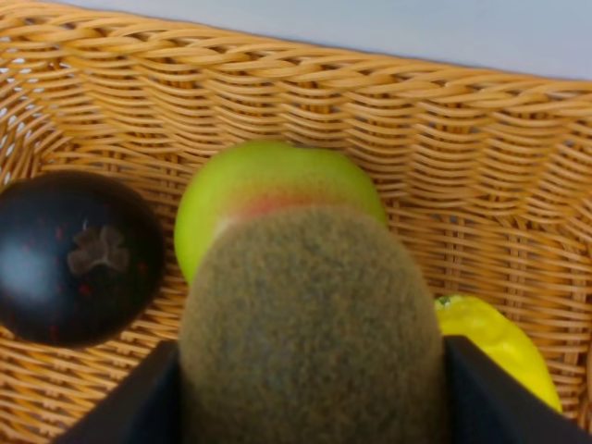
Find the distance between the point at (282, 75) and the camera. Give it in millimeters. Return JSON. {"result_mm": 187}
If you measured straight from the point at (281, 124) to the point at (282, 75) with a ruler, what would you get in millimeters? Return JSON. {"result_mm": 22}
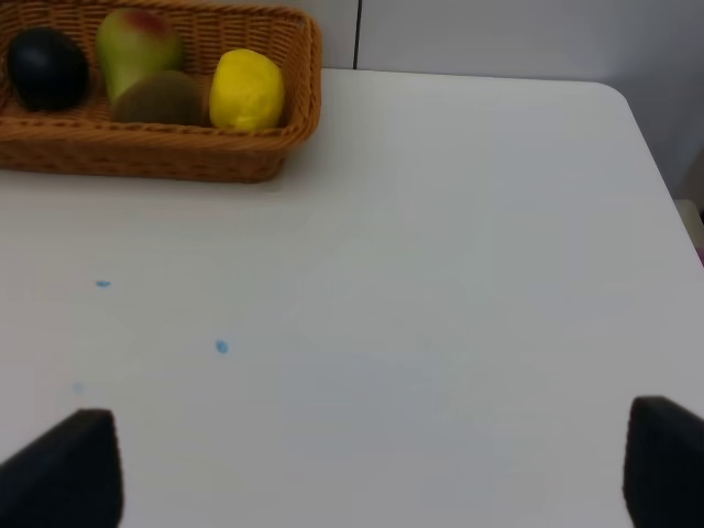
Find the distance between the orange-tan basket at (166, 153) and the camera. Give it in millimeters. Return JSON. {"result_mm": 503}
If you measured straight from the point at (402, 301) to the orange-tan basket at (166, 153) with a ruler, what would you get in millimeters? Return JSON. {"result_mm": 209}
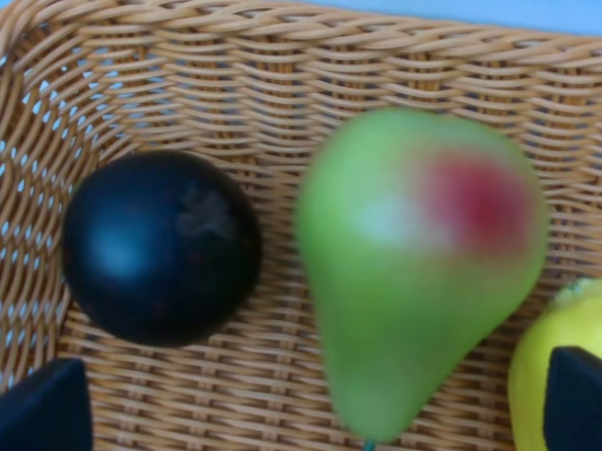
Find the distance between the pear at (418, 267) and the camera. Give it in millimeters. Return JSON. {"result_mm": 161}
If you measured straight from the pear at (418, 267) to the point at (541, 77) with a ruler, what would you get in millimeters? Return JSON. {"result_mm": 81}
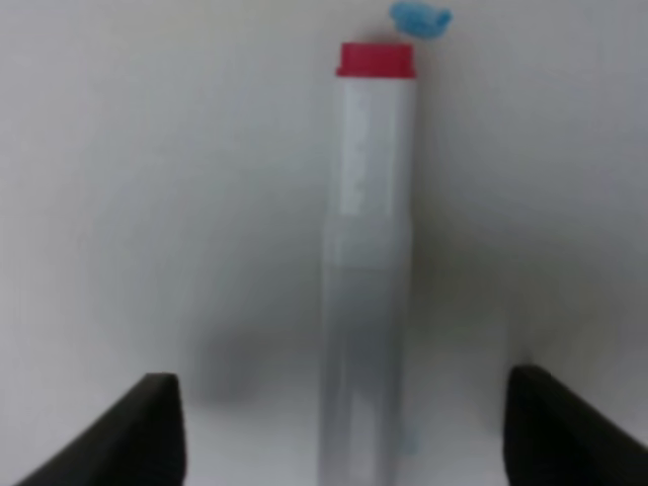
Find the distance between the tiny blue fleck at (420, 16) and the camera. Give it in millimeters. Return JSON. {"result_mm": 114}
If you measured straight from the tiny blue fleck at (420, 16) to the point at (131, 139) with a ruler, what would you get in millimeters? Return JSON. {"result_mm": 62}
